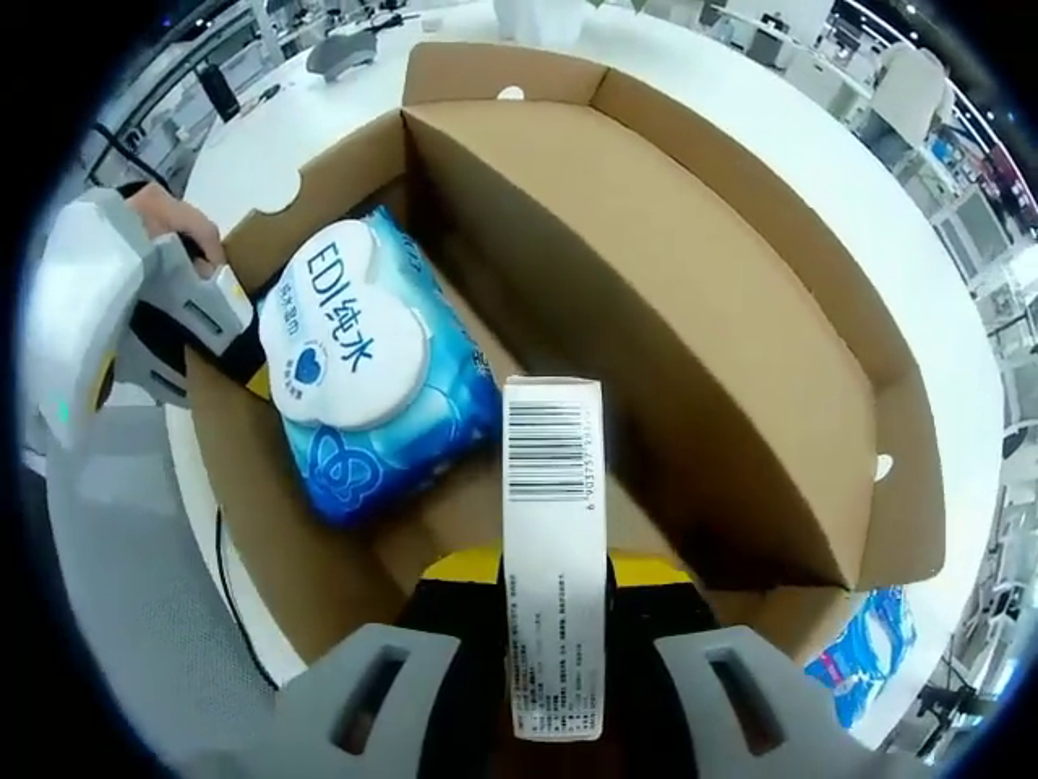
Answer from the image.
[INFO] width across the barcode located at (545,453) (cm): 2.3
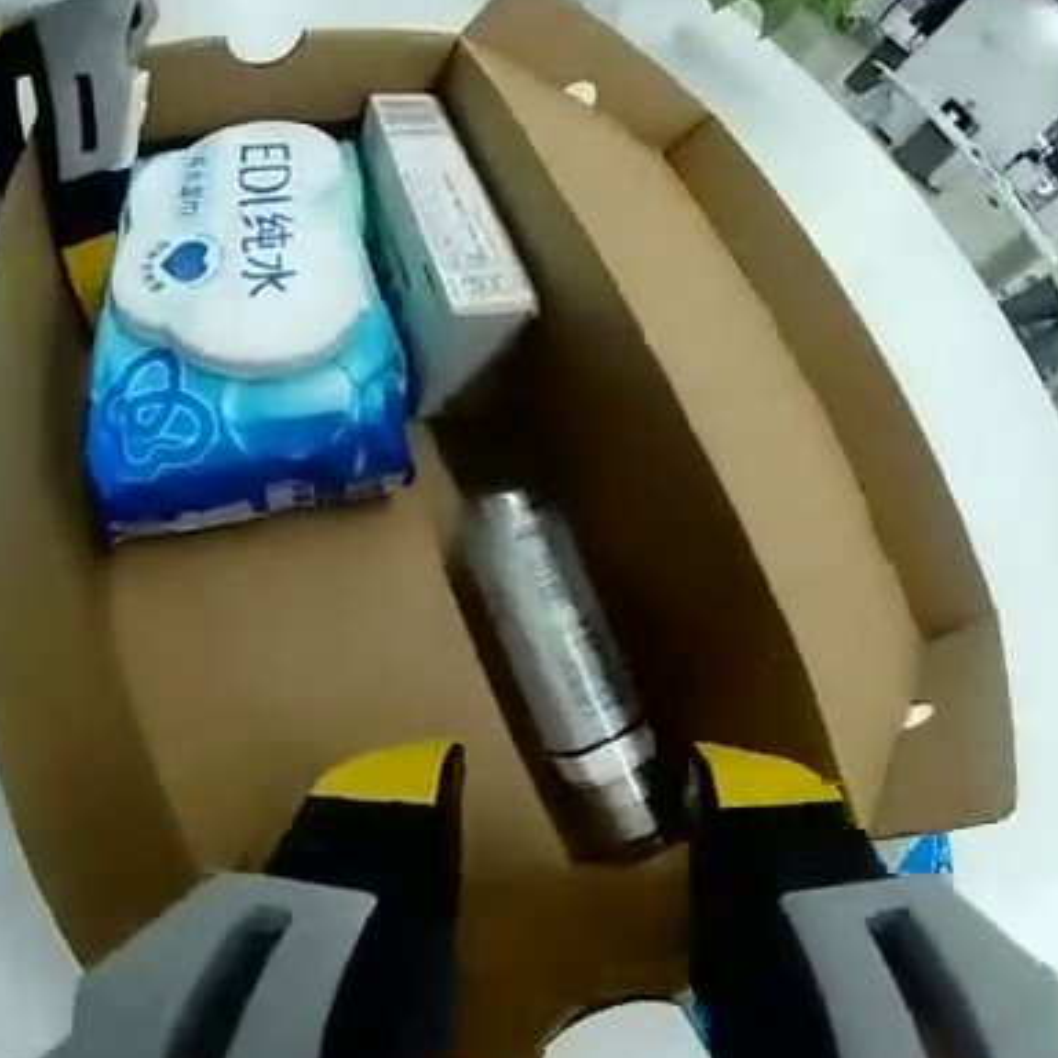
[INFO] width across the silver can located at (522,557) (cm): 3.0
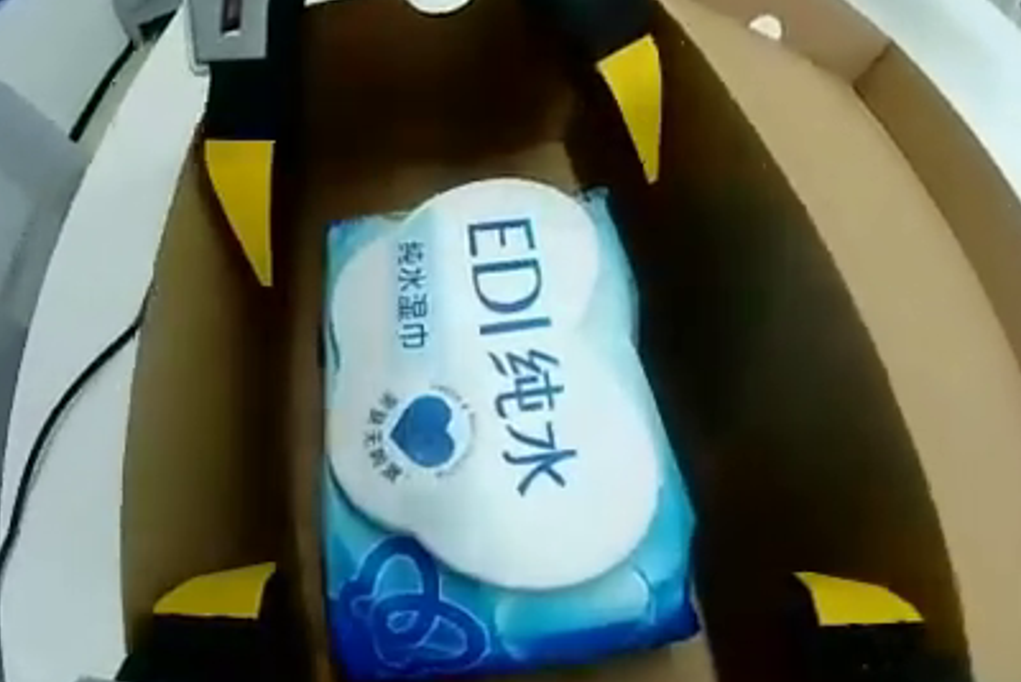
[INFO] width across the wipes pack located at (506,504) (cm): 7.5
